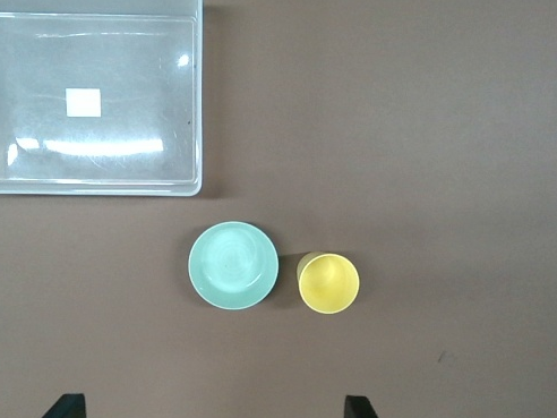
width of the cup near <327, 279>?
3.1 inches
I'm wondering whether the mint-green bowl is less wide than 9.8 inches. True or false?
True
